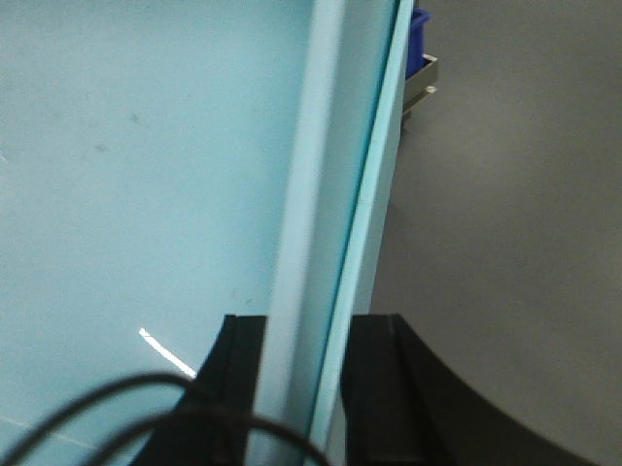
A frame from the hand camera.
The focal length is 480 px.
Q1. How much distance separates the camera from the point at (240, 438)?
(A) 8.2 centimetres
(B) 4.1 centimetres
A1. A

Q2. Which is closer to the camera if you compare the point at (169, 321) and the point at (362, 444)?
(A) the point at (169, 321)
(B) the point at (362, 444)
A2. B

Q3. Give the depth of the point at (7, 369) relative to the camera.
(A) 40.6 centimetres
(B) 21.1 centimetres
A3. B

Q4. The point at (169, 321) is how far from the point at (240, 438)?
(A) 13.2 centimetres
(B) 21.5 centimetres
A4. A

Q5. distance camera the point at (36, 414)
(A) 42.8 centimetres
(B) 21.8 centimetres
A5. B

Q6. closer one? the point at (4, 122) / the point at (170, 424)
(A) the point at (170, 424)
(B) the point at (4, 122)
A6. A

